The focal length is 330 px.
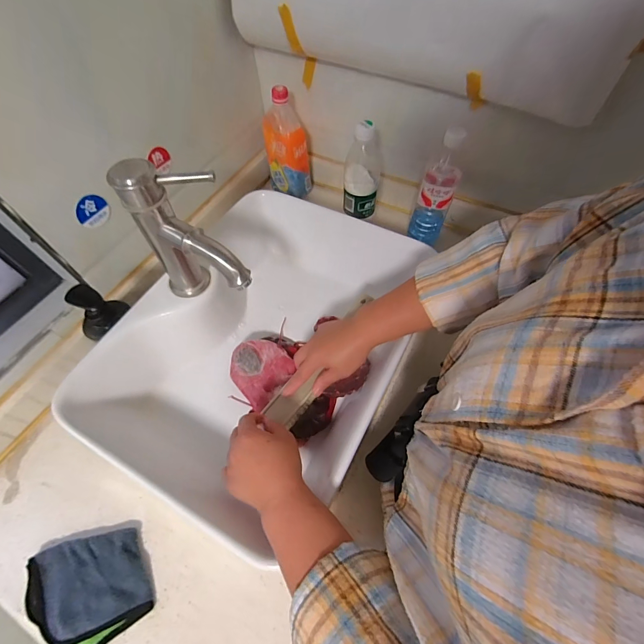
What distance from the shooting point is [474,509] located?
0.178 meters

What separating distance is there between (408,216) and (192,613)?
761mm

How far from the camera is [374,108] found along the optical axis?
0.626m

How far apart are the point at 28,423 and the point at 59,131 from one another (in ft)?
1.404

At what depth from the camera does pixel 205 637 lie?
1.289 feet

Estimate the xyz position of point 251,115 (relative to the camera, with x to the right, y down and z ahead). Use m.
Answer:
(-0.150, -0.439, 0.710)

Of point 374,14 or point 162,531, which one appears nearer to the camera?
point 162,531

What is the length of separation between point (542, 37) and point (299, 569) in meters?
0.647

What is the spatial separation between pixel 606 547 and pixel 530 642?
1.95 inches

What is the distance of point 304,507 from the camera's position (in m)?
0.312

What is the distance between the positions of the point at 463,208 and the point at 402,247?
230mm

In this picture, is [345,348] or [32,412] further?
[32,412]

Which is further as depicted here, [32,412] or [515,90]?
[32,412]

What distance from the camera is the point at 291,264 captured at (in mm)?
643

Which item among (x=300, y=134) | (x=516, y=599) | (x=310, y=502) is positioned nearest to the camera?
(x=516, y=599)

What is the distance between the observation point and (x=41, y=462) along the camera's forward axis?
0.499 meters

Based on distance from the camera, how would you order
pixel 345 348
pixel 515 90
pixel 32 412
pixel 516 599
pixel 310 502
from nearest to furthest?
pixel 516 599, pixel 310 502, pixel 345 348, pixel 515 90, pixel 32 412

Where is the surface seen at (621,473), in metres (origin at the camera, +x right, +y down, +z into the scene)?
(0.129, 0.065, 0.144)

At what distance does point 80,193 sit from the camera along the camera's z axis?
1.575ft

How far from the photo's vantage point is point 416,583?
0.237m

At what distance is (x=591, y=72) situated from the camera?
16.81 inches

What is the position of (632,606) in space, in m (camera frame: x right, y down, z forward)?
(0.115, 0.105, 0.124)

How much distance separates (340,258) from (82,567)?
0.570 metres
